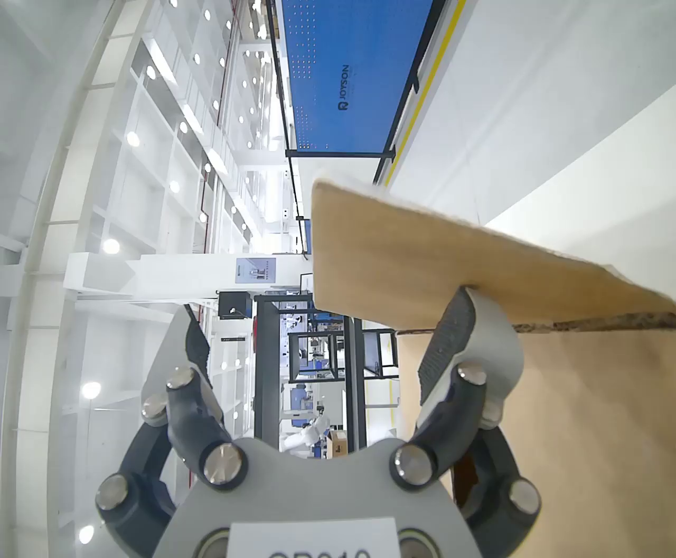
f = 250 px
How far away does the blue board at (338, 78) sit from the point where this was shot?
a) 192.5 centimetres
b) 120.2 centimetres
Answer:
a)
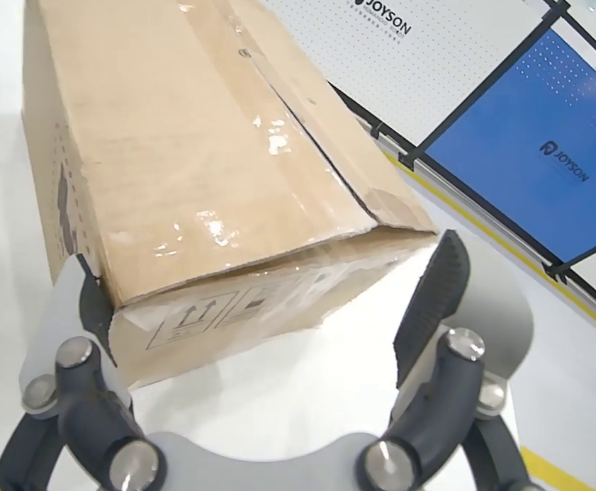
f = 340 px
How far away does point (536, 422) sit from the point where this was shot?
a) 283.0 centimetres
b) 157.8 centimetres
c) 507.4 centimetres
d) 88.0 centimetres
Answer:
b)
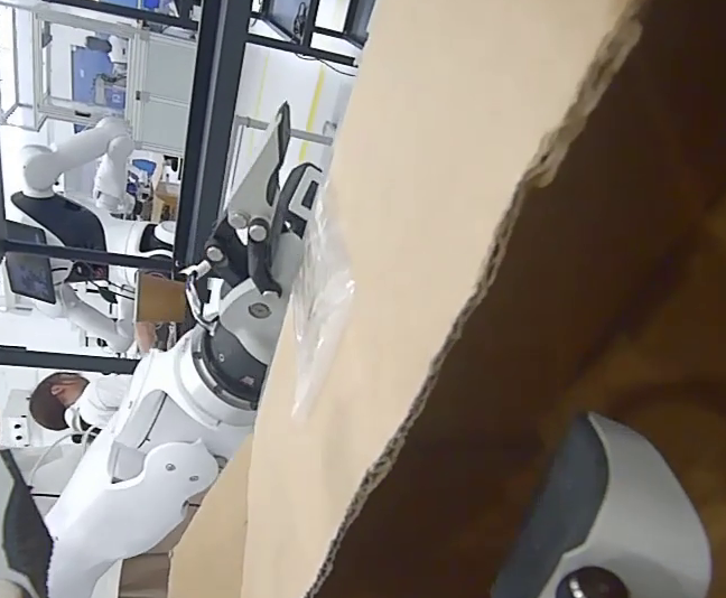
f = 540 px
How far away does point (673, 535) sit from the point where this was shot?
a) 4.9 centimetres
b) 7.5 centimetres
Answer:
b)
